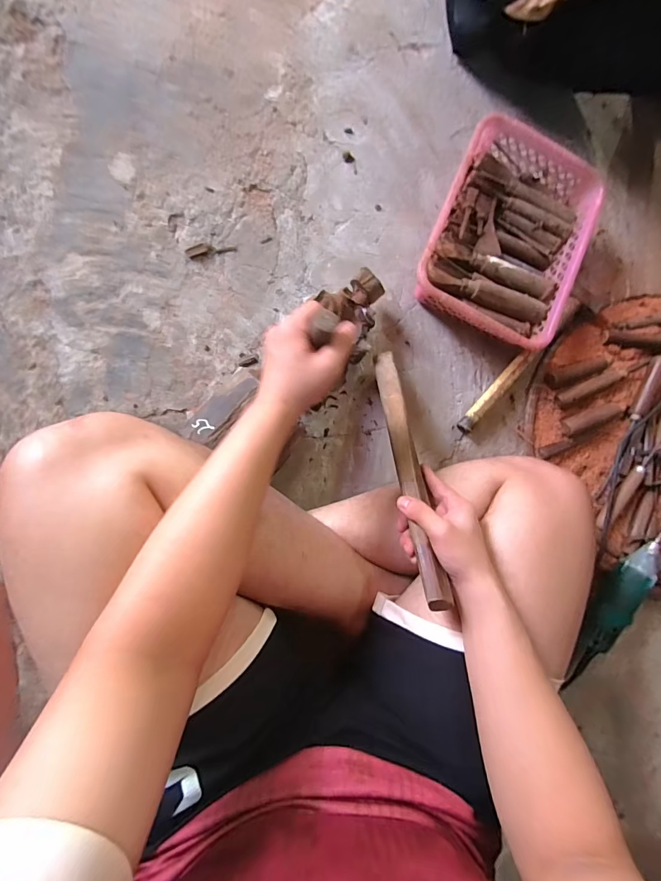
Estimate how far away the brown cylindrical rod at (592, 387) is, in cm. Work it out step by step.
Edge pixels: (558, 403), (626, 369)
Physical span ≈ 12.6 cm
Apparent span = sqrt((626 - 558)^2 + (403 - 369)^2) = 76 px
Focal length ≈ 390 px
Distance = focal length * physical span / apparent span = 390 * 12.6 / 76 = 64.7 cm
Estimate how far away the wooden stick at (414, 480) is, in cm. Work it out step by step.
Edge pixels: (381, 355), (441, 611)
Physical span ≈ 31.8 cm
Apparent span = sqrt((441 - 381)^2 + (611 - 355)^2) = 263 px
Distance = focal length * physical span / apparent span = 390 * 31.8 / 263 = 47.2 cm
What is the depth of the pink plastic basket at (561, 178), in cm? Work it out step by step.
Edge pixels: (554, 140), (473, 328)
Physical span ≈ 31.8 cm
Apparent span = sqrt((554 - 473)^2 + (328 - 140)^2) = 205 px
Distance = focal length * physical span / apparent span = 390 * 31.8 / 205 = 60.5 cm
